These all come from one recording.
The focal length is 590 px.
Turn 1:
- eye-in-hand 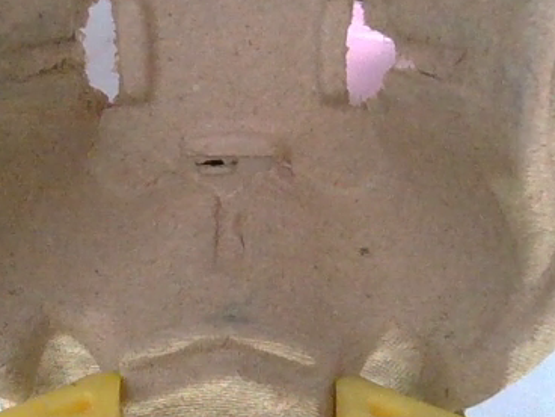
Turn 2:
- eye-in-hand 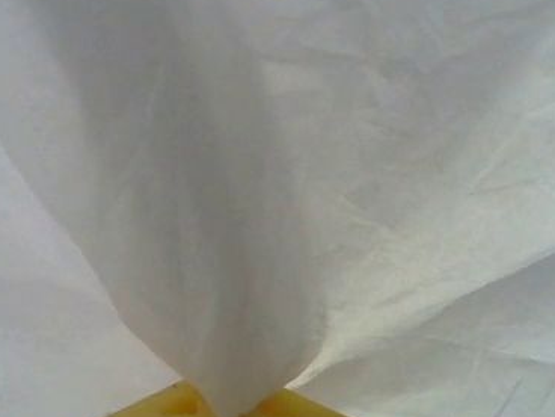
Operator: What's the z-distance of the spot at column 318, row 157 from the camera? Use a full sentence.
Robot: The camera depth at the spot at column 318, row 157 is 20.6 cm.
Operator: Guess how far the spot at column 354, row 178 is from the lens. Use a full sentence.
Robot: Measured from the camera, the spot at column 354, row 178 is 20.5 cm away.
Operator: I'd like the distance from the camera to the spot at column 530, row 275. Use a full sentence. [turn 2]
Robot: The distance between the lens and the spot at column 530, row 275 is 20.5 cm.
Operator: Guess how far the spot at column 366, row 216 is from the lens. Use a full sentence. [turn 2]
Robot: Seen from the camera, the spot at column 366, row 216 lies at a depth of 20.3 cm.
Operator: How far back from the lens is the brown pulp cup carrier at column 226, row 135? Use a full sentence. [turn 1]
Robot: Measured from the camera, the brown pulp cup carrier at column 226, row 135 is 11.7 cm away.
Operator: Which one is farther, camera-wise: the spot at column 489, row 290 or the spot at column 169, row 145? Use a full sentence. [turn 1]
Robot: Measured from the camera, the farther of the spot at column 489, row 290 and the spot at column 169, row 145 is the spot at column 169, row 145.
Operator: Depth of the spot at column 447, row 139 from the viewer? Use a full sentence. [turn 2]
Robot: The spot at column 447, row 139 appears at a camera distance of 20.7 cm.
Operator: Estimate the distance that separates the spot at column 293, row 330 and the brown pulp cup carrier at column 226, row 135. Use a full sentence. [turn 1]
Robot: The segment joining the spot at column 293, row 330 and the brown pulp cup carrier at column 226, row 135 has a length of 4.3 cm.
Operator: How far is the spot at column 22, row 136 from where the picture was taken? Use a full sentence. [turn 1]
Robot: The spot at column 22, row 136 sits 9.1 cm from the camera.
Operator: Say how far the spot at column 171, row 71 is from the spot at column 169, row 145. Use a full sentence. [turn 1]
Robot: Measured point to point, the spot at column 171, row 71 and the spot at column 169, row 145 are 1.4 cm apart.
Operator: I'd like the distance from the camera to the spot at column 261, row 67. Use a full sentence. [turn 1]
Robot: The camera depth at the spot at column 261, row 67 is 11.4 cm.
